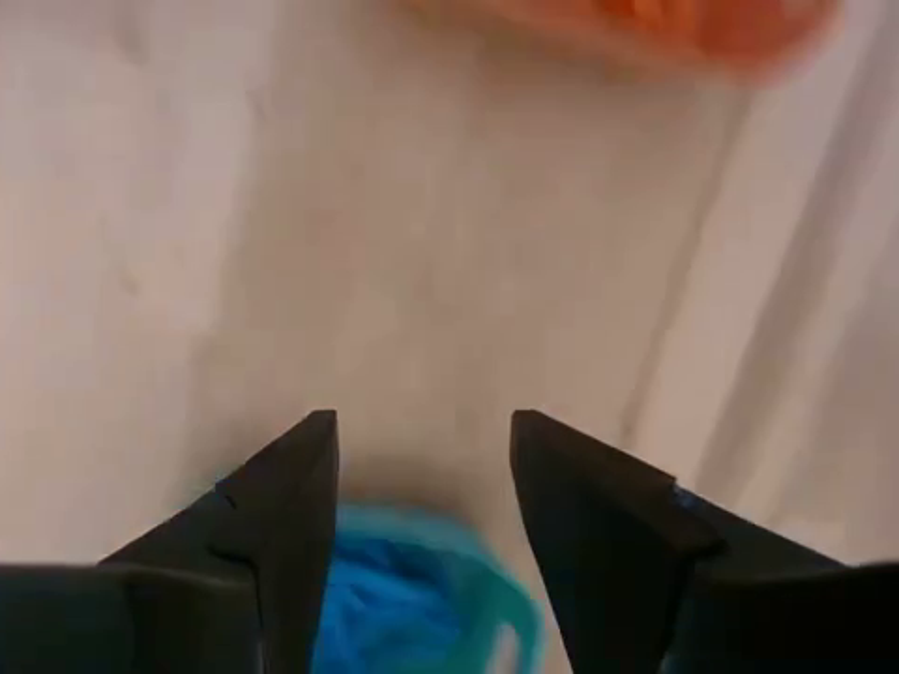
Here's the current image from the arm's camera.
Prompt: Suppose the orange basket near x=729, y=36 gets flicked horizontally so it leaves the picture as soon as possible. Does it go right or left?
Response: right

Prompt: In standard image coordinates, is the x value of the orange basket near x=729, y=36 less than half the image width?
Response: no

